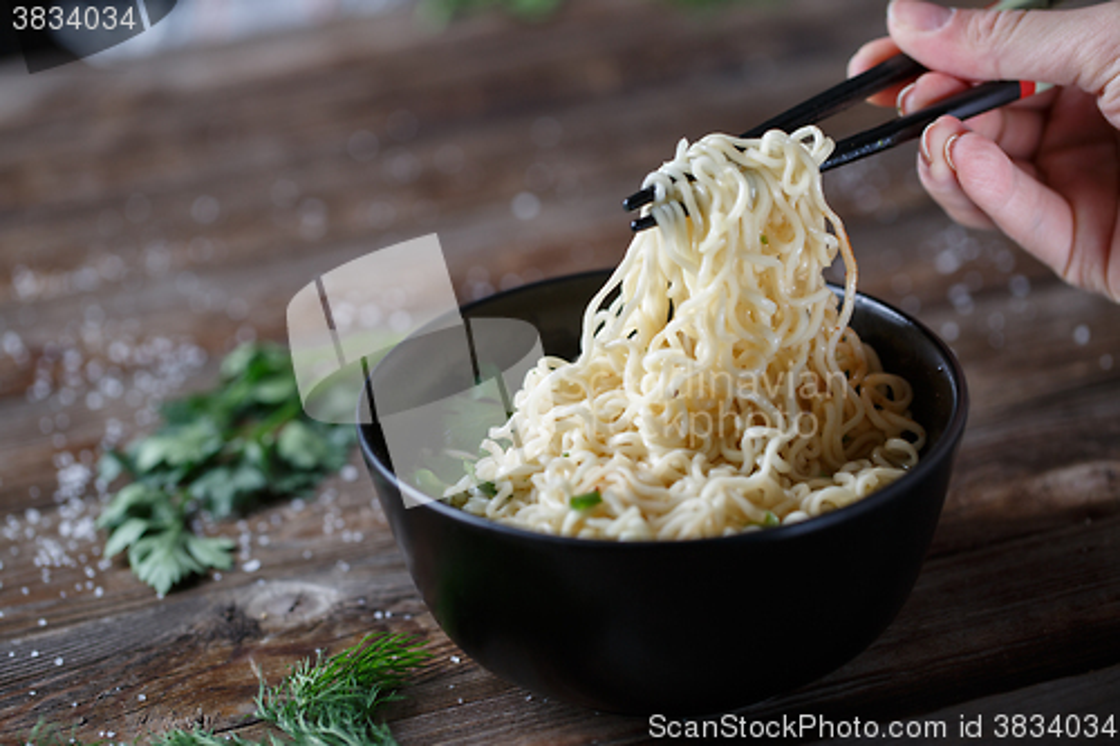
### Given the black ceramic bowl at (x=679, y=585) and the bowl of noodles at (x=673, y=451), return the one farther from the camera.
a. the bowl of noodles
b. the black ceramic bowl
a.

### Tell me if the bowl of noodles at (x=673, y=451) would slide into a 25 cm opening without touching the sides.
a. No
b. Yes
b.

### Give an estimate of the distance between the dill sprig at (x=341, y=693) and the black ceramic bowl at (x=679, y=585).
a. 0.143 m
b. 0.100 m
b.

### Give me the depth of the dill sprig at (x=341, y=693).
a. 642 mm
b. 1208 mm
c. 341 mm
c.

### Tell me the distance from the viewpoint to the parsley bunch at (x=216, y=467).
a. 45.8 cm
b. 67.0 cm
a.

